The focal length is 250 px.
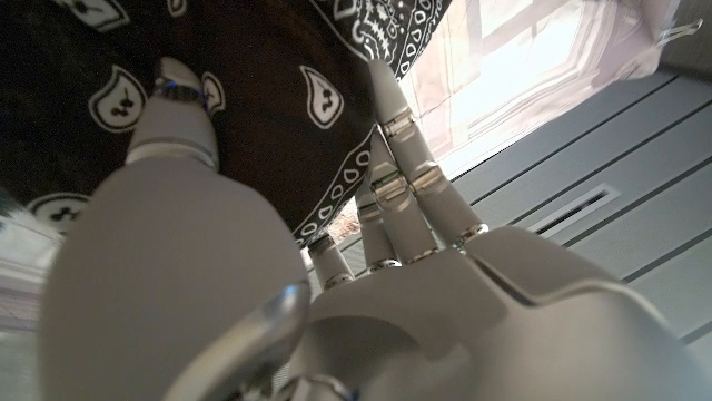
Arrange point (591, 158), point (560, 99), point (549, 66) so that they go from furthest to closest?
point (591, 158), point (560, 99), point (549, 66)

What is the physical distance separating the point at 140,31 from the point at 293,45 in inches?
1.78

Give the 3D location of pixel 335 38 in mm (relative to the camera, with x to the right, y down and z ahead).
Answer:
(-5, -52, 84)

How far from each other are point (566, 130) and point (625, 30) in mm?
1167

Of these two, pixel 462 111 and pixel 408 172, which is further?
pixel 462 111

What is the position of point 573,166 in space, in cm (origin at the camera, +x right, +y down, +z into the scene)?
(113.9, -19.0, 126.8)

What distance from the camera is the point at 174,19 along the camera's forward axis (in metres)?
0.076

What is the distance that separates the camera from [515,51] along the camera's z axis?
0.411 meters

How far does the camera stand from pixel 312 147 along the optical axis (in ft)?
0.291

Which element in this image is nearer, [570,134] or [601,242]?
[601,242]

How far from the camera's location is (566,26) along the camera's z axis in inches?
16.06

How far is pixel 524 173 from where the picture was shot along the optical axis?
4.408 feet

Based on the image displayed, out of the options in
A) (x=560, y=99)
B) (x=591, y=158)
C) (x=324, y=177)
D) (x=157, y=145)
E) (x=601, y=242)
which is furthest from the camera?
(x=591, y=158)

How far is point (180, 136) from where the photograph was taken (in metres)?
0.067

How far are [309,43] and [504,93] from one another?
1.714 ft

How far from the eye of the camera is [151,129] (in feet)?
0.217

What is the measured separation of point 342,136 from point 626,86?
212.3 centimetres

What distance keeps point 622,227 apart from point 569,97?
898mm

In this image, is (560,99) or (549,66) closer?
(549,66)

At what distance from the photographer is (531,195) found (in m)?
1.263

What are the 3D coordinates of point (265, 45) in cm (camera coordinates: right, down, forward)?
(-2.7, -4.8, 7.9)

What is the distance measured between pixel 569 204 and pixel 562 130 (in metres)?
0.471

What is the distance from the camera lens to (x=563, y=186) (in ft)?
4.035
